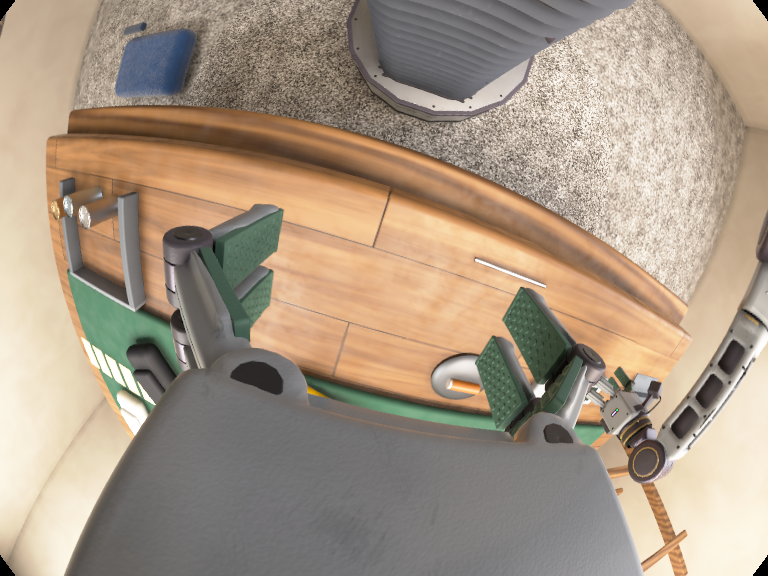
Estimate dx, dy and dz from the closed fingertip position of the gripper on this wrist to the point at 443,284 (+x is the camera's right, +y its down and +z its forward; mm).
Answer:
(89, -9, 304)

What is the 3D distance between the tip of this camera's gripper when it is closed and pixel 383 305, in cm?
32.7

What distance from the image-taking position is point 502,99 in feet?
2.20

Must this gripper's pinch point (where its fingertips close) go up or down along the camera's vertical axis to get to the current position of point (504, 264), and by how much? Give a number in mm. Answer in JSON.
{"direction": "up", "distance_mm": 40}

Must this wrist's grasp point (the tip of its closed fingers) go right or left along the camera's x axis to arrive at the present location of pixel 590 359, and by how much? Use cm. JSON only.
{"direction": "right", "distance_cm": 6.8}

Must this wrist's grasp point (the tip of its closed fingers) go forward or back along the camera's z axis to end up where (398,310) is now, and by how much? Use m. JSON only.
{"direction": "forward", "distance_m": 0.329}

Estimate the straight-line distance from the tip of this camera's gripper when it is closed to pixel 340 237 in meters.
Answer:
0.29

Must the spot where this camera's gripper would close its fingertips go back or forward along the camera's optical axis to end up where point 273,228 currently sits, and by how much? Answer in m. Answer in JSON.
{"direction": "back", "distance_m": 0.023}

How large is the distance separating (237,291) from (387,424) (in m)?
0.09

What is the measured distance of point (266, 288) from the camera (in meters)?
0.12

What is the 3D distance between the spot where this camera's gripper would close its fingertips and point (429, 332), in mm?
362

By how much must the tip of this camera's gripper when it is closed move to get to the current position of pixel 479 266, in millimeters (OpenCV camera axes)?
(143, -37, 287)

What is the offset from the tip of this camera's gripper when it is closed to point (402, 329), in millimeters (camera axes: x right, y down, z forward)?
(28, 67, 346)

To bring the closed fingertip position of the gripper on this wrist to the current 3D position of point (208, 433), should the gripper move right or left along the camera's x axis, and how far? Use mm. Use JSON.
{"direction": "left", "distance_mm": 24}

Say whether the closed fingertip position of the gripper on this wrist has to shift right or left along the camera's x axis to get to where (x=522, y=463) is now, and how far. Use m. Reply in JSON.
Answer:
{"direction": "right", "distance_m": 0.018}

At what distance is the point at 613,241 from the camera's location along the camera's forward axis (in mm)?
1093

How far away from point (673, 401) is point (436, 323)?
2.21 metres

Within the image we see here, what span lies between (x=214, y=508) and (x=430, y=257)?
0.41 m

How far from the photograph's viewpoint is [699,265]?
1081 millimetres

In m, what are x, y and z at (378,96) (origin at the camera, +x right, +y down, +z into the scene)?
(-0.019, -0.671, 0.831)
